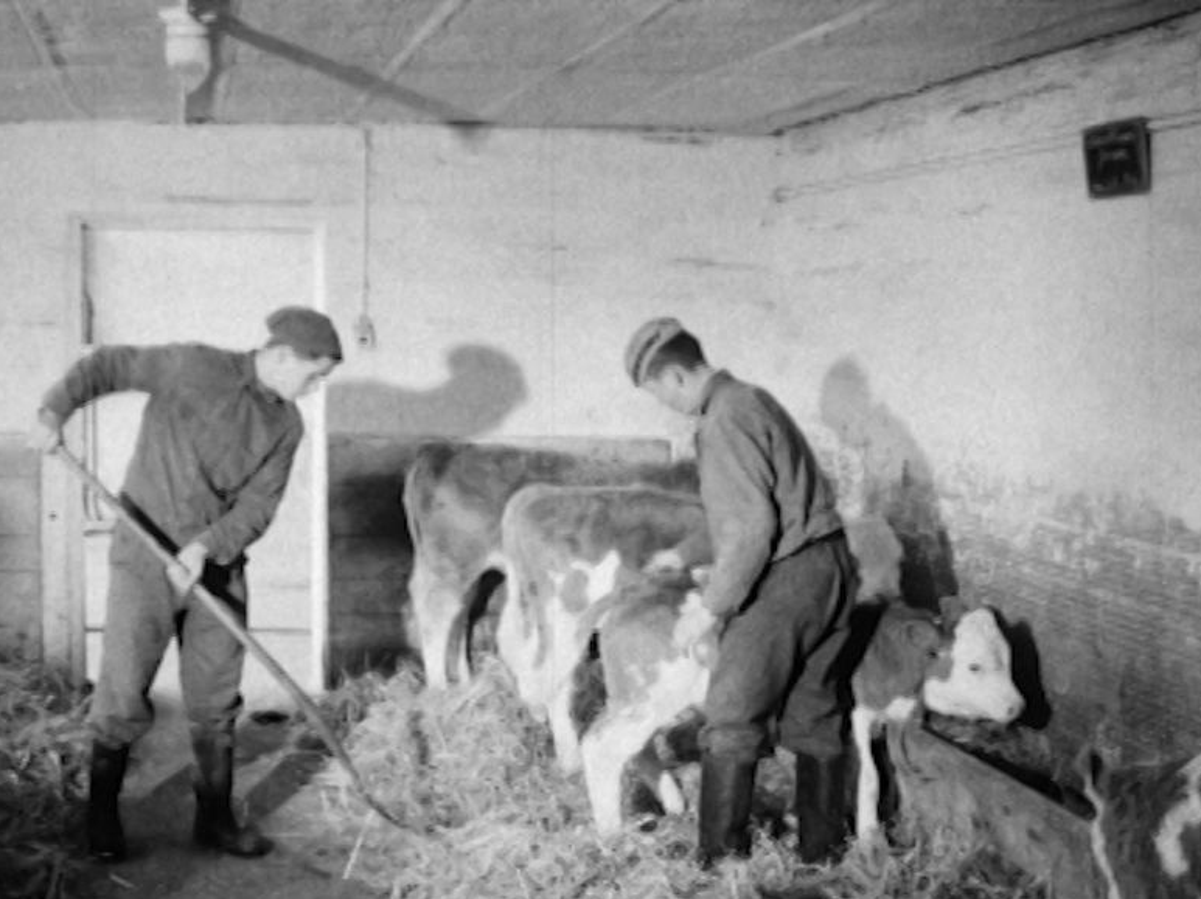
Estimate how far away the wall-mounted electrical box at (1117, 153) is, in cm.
575.4
